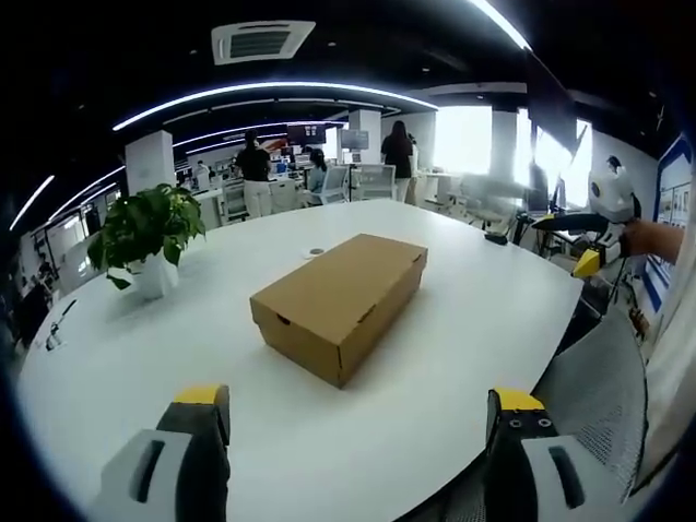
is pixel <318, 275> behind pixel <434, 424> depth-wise Yes.
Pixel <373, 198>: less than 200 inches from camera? Yes.
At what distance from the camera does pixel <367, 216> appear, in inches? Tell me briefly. Pixel <367, 216> sits about 39.4 inches away.
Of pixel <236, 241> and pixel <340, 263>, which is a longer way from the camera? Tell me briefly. Pixel <236, 241> is further.
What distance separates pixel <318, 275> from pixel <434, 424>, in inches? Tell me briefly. About 10.5 inches apart.
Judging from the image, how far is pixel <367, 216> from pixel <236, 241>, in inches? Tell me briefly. 21.9 inches
